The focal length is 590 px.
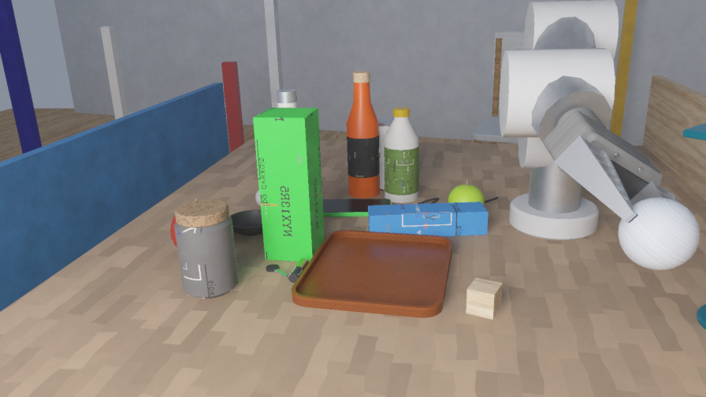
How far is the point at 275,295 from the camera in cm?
75.8

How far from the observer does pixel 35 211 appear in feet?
2.923

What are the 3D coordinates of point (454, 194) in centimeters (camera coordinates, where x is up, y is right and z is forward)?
(0.7, 16.9, 97.7)

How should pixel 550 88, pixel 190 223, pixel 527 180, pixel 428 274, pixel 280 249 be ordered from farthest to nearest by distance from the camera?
1. pixel 527 180
2. pixel 280 249
3. pixel 428 274
4. pixel 190 223
5. pixel 550 88

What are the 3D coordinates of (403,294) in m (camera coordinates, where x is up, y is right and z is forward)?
(-0.122, 0.064, 0.746)

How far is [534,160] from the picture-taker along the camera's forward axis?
2.904ft

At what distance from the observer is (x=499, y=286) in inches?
27.43

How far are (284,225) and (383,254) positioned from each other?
0.493 ft

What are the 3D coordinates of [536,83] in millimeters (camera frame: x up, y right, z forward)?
(127, 204, 652)

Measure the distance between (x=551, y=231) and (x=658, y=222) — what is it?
423 millimetres

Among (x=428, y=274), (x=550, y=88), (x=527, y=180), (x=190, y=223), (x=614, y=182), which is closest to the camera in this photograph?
(x=614, y=182)

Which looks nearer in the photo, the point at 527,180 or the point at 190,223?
the point at 190,223

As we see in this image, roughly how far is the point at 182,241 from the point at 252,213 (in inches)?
10.63

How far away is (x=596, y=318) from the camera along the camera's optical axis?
2.245 ft

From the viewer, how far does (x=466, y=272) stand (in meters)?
0.804

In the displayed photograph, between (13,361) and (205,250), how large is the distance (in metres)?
0.235

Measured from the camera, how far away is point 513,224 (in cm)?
94.4

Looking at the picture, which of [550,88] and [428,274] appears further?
[428,274]

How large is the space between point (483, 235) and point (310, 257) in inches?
10.95

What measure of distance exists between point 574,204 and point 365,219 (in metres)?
0.338

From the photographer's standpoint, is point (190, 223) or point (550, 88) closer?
point (550, 88)

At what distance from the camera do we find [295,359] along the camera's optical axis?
62.5cm

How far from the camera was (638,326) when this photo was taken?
66.6cm
